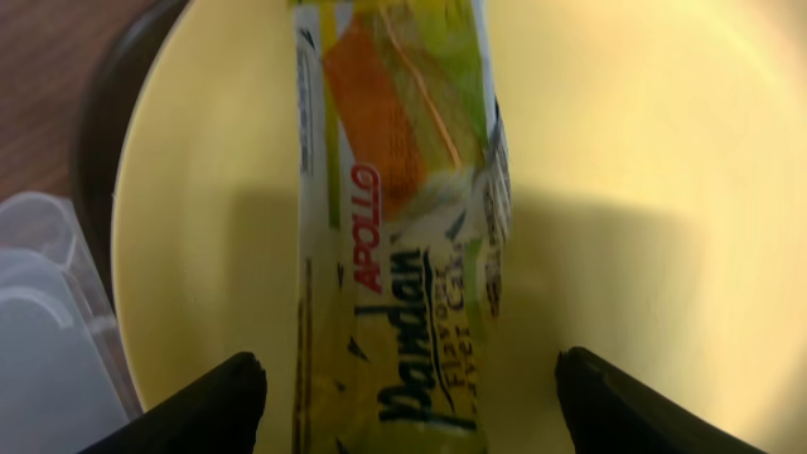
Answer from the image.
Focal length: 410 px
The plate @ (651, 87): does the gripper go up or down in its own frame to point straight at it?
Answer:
Up
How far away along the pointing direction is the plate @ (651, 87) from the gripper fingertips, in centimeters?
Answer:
3.6 cm
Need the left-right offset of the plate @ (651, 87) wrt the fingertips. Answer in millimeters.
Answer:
Right 62 mm
